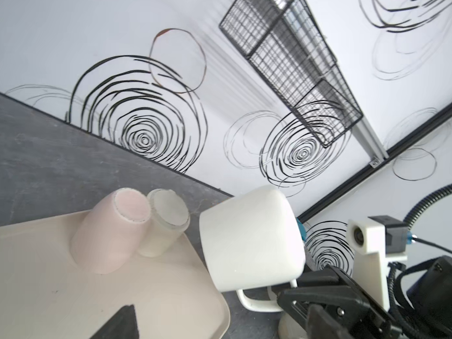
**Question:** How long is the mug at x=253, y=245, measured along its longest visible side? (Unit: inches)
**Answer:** 5.1

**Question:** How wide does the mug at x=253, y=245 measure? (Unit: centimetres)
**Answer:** 9.0

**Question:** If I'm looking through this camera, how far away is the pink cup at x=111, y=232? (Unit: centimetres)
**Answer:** 26.7

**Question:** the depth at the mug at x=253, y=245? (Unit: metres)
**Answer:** 0.198

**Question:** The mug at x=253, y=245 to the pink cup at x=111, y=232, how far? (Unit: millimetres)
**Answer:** 176

